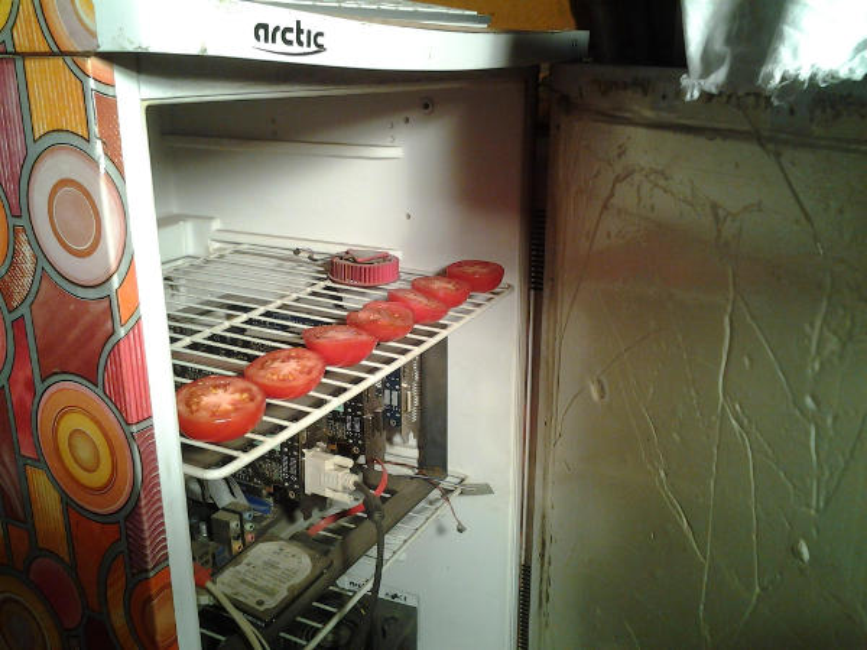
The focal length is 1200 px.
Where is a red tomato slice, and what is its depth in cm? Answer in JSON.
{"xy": [218, 408], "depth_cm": 80.5}
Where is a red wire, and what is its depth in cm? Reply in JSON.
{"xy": [354, 507], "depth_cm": 114.4}
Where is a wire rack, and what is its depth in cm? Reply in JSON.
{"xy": [270, 319], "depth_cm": 98.2}
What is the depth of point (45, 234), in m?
0.716
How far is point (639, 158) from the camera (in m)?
0.844
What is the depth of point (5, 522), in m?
0.794
